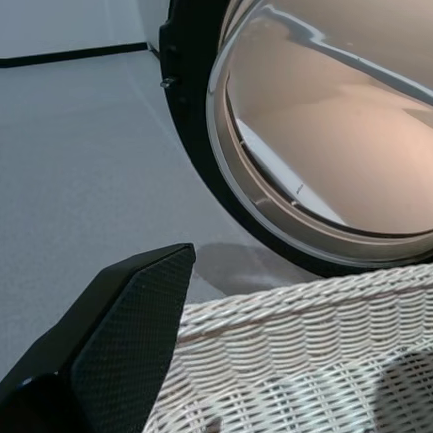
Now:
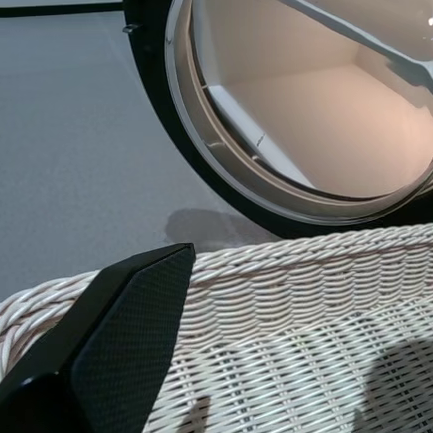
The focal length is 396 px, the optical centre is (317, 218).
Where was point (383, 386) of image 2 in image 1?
[431, 422]
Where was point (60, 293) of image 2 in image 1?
hidden
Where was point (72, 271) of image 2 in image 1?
hidden
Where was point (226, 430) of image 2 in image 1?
out of view
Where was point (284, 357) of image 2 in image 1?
[333, 390]
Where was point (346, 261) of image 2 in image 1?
[392, 296]
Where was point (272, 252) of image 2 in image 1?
[323, 289]
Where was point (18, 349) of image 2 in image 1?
hidden
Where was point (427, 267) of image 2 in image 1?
out of view
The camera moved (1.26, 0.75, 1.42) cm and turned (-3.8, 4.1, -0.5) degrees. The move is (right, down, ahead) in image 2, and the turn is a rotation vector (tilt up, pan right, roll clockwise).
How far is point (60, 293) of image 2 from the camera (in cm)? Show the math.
In image 1: hidden, so can't triangulate
Depth by eye ≈ 18.7 cm
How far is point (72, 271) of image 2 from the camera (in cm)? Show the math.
In image 1: hidden, so can't triangulate
Depth by eye ≈ 63.6 cm
